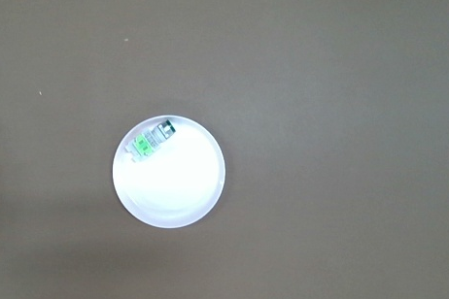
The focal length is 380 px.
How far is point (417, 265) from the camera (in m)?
0.634
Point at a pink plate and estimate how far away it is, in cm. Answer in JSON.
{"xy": [182, 183], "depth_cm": 62.4}
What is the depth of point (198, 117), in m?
0.618
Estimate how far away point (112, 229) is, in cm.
64.6
